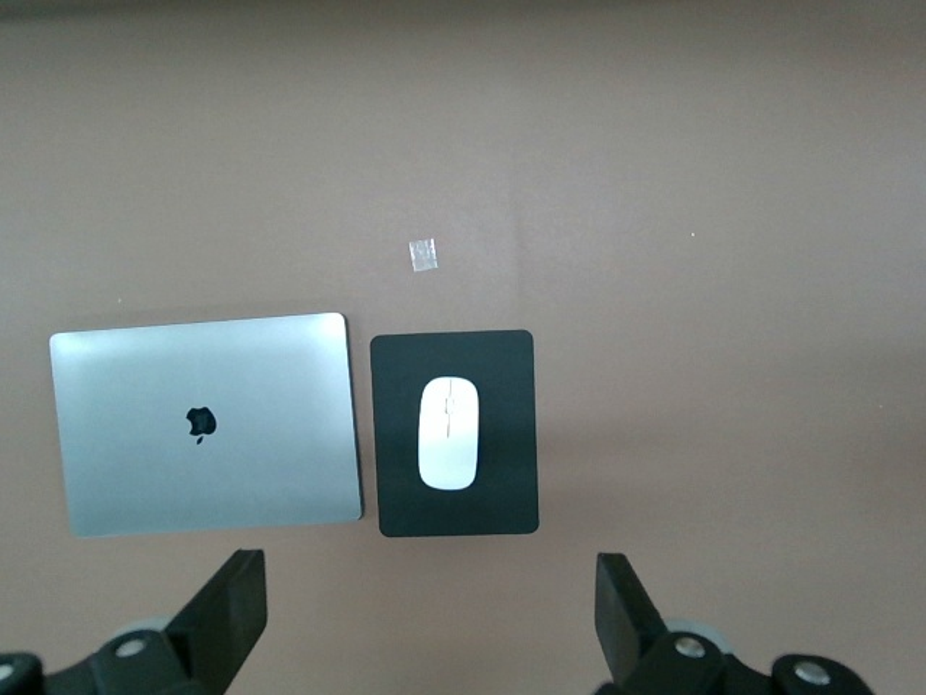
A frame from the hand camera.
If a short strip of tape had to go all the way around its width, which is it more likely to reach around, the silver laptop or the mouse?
The mouse
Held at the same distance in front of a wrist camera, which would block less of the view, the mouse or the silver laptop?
The mouse
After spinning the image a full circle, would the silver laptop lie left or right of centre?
Left
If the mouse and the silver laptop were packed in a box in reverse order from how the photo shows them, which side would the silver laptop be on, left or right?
Right
